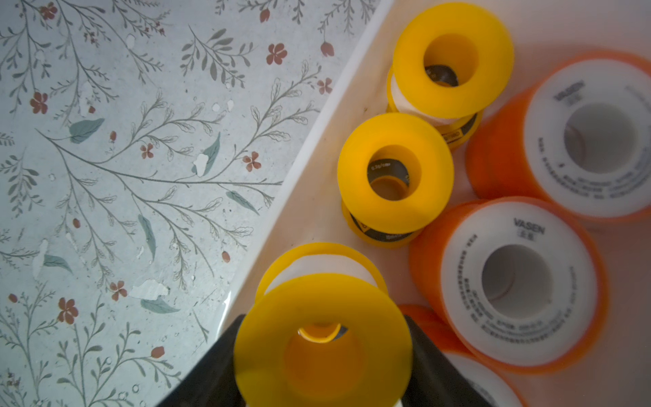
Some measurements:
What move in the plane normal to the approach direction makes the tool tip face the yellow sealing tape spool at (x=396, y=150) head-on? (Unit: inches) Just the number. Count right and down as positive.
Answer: (1.5, -2.2)
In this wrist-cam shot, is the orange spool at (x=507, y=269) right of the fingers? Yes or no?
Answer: Yes
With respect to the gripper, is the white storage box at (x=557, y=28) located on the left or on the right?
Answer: right
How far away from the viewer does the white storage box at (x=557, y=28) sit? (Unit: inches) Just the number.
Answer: 6.1
